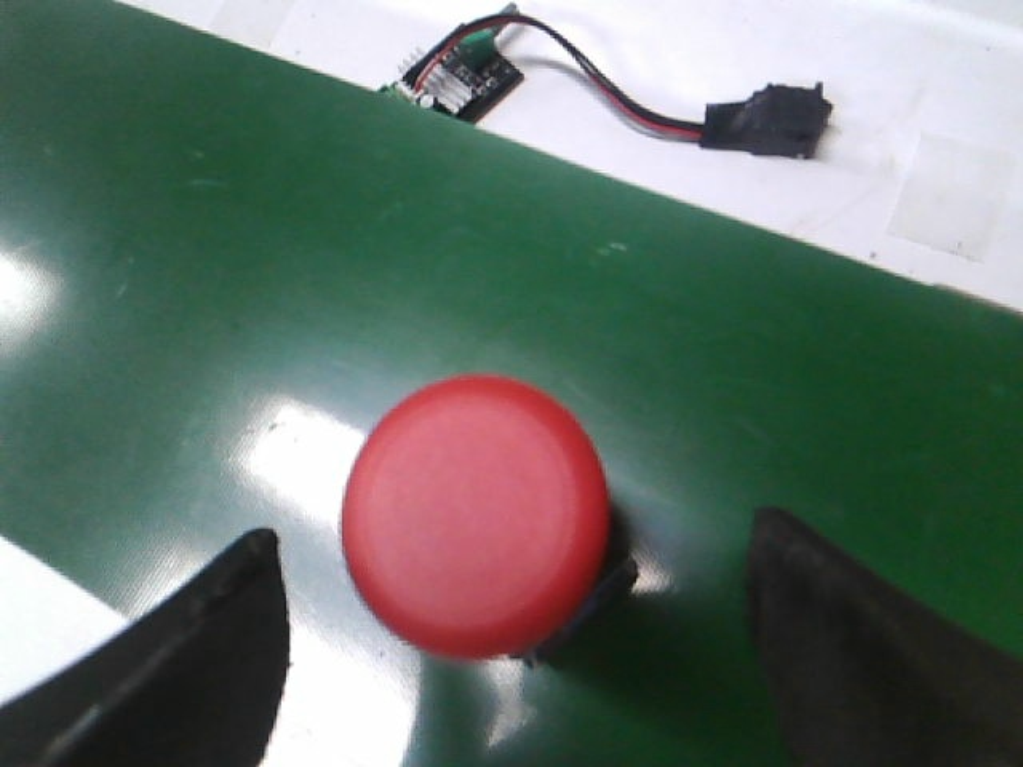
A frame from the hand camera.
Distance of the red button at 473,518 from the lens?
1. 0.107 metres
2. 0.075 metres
1
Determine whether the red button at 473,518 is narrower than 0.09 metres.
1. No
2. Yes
2
